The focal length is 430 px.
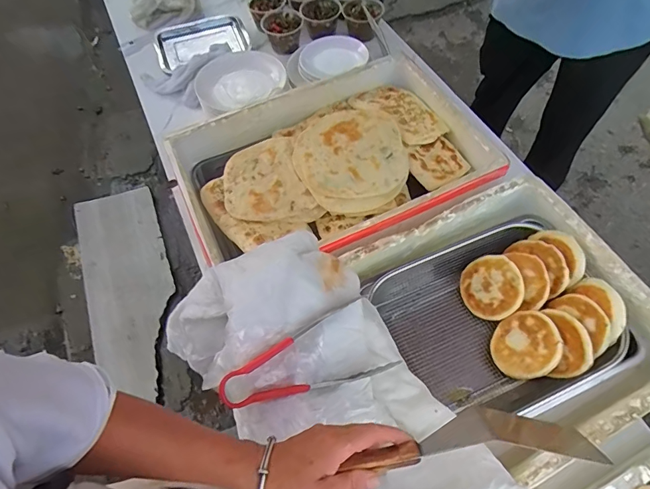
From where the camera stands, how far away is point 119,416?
0.363 meters

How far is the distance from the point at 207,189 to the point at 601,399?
2.585ft

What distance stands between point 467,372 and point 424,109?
0.561 m

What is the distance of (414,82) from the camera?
961 millimetres

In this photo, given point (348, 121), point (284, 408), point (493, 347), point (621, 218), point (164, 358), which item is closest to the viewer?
point (284, 408)

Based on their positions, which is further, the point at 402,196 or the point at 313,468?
the point at 402,196

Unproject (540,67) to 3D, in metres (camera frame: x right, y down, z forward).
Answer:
(0.584, -0.478, 1.160)

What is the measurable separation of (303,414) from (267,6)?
3.691 feet

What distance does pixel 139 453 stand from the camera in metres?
0.361

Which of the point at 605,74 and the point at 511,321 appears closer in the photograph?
the point at 511,321

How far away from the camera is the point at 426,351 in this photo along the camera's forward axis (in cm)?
72.7

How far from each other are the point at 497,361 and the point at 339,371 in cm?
28.8

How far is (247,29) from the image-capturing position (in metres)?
1.244

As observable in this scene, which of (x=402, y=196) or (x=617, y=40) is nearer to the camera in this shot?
(x=402, y=196)

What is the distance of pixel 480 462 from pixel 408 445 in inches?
5.32

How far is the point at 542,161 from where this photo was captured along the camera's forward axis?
1362 mm

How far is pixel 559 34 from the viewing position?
0.989 meters

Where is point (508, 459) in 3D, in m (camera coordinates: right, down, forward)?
(0.283, 0.331, 0.661)

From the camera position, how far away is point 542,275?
71.1cm

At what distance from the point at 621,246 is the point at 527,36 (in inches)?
39.89

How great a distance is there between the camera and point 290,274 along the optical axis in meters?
0.587

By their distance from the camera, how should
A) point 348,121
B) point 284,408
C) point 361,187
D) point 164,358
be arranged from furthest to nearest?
point 164,358 > point 348,121 > point 361,187 > point 284,408

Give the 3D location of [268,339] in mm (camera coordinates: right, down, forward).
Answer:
(-72, 122, 554)
